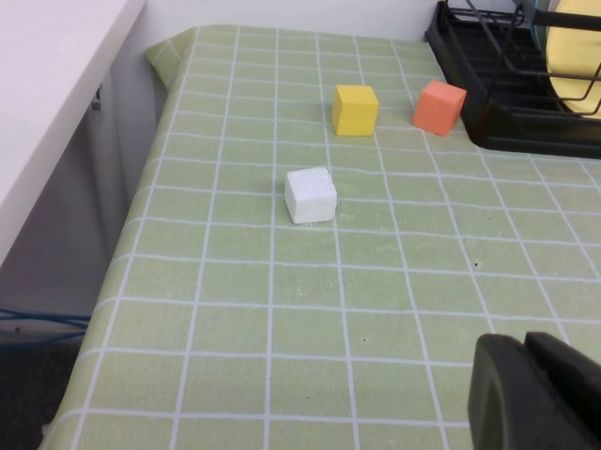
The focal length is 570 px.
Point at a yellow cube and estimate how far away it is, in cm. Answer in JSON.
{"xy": [355, 102], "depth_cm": 54.4}
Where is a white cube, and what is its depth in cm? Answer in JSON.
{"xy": [310, 191], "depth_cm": 44.0}
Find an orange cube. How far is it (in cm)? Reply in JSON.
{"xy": [441, 98], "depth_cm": 56.5}
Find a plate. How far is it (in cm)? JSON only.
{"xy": [564, 60], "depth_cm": 56.4}
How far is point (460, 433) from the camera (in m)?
0.321
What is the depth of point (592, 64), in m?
0.561
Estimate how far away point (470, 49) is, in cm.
72.9
